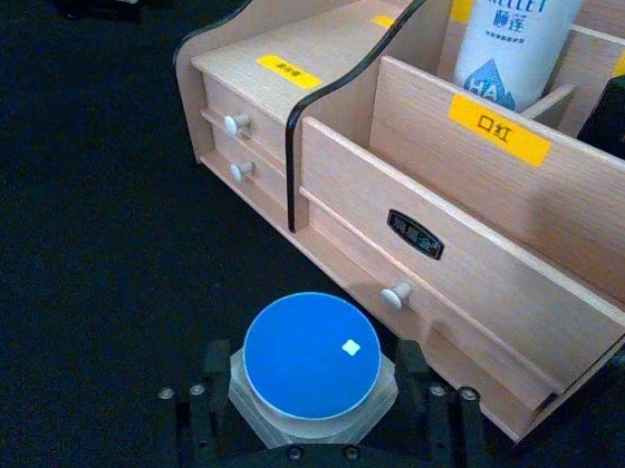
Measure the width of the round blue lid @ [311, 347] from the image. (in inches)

2.1 in.

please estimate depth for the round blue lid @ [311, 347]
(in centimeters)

17.2 cm.

